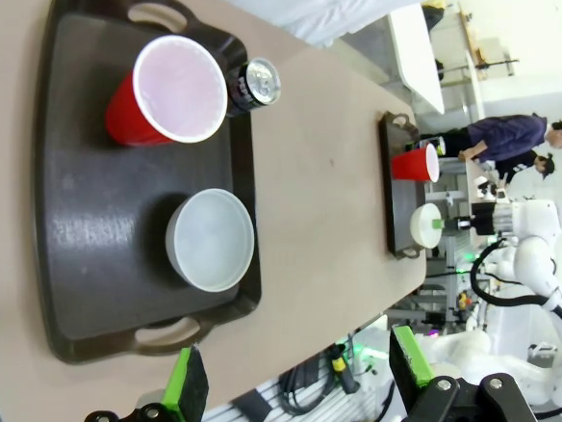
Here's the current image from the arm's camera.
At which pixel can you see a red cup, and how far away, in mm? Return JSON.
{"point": [166, 94], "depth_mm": 348}
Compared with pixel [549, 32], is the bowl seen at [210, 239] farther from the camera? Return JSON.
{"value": false}
